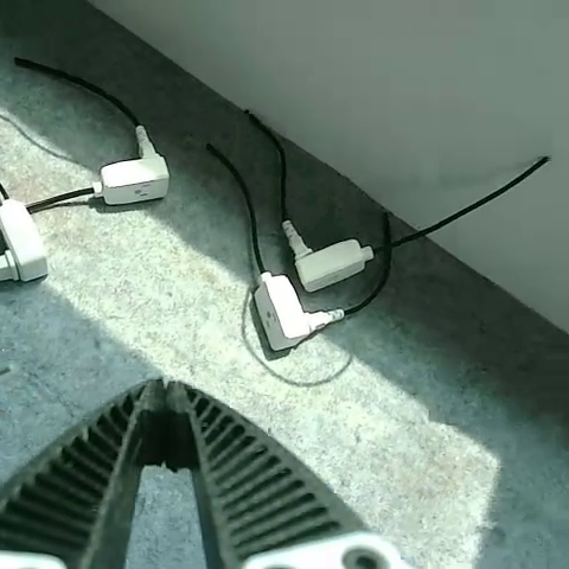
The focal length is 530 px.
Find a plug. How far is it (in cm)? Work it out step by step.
Location: (288, 325)
Edges: (276, 275), (309, 333)
Apparent span = sqrt((309 - 276)**2 + (333 - 275)**2) = 67 px
Physical span ~ 4.9 cm
Depth = focal length * physical span / apparent span = 530 * 4.9 / 67 = 38.8 cm
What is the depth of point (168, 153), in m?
0.45
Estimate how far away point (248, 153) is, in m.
0.47
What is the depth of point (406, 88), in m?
0.39
